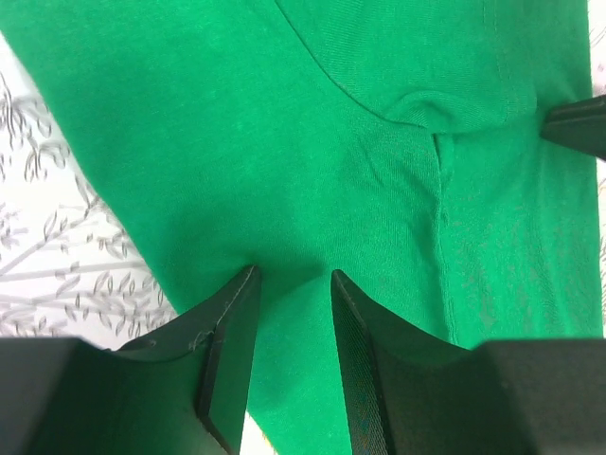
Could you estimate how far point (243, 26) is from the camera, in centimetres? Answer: Around 12.4 cm.
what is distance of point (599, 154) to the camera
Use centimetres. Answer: Around 17.3 cm.
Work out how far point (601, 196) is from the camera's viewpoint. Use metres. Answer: Around 0.217 m.
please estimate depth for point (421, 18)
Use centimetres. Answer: Around 14.7 cm.
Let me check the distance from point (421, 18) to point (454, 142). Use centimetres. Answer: Around 5.5 cm.
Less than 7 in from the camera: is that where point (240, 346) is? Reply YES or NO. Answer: YES.
